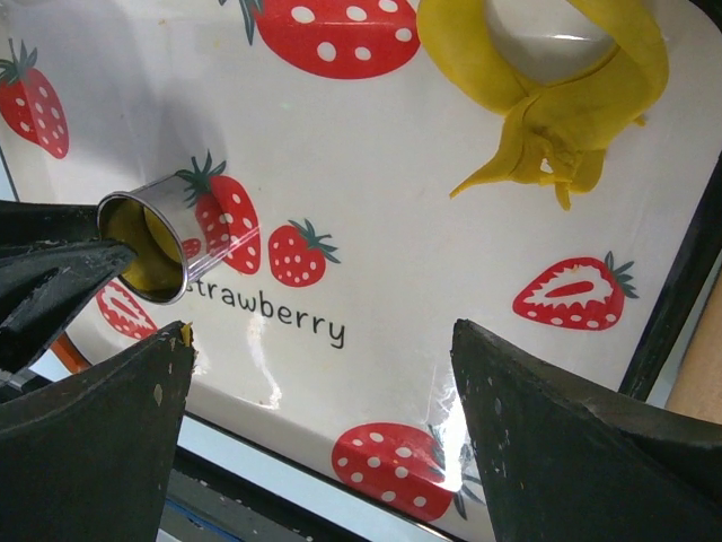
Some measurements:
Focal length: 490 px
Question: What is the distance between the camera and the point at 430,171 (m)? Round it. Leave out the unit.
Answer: 0.19

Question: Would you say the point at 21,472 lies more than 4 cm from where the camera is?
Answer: Yes.

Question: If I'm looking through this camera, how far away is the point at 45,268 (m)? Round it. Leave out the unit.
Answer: 0.21

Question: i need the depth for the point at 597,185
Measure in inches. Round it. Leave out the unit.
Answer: 6

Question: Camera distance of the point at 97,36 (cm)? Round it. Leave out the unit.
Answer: 22

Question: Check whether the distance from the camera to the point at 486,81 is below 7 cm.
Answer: No.

